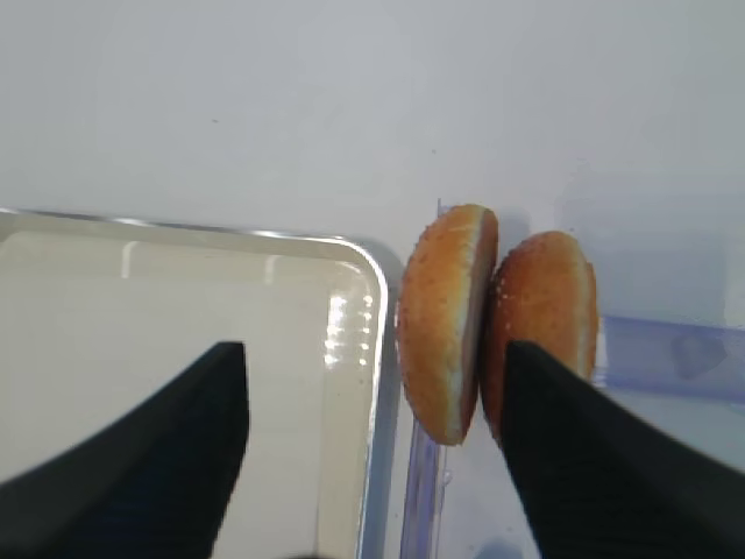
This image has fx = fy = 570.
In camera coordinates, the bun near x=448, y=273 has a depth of 18.7 centimeters.
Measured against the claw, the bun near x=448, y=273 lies right.
